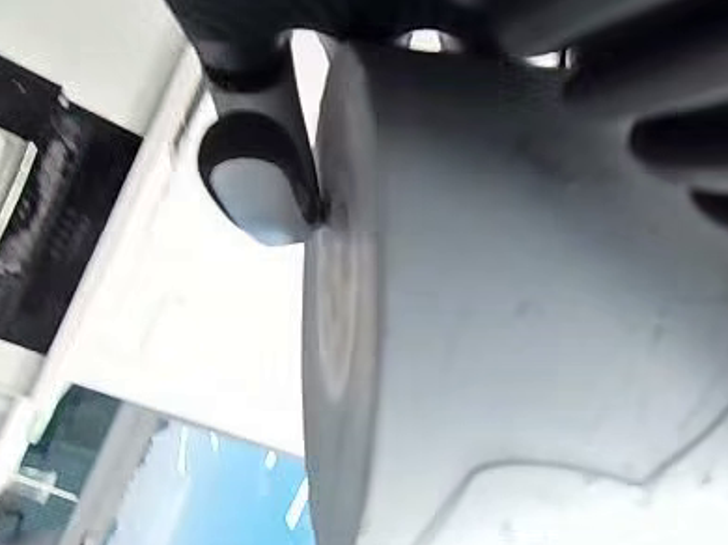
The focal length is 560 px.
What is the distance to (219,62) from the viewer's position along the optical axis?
9.8 cm

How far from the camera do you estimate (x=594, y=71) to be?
63 millimetres

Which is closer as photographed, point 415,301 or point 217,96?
point 415,301

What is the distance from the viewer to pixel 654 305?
75 mm

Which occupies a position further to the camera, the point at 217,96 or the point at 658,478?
the point at 217,96

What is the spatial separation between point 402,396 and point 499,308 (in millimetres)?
17

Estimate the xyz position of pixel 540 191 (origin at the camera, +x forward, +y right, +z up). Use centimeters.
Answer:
(7.9, 2.5, 1.2)

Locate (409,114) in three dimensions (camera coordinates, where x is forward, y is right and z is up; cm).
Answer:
(8.2, 0.7, 2.3)

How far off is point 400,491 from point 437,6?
68mm

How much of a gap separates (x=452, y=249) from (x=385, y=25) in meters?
0.036

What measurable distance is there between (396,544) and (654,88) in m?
0.067

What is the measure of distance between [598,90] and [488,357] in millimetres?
36

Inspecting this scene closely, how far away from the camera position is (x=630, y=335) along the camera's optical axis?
75 millimetres

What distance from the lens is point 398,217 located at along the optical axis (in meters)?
0.077

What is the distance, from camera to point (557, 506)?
0.076 meters

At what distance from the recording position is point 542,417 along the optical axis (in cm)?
7.4

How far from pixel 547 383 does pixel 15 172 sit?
119.3 centimetres

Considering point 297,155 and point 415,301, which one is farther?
point 297,155

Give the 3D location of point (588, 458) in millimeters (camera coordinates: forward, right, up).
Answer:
(75, 31, -26)

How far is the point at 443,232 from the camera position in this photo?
0.077m

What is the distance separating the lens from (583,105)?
7.0 centimetres
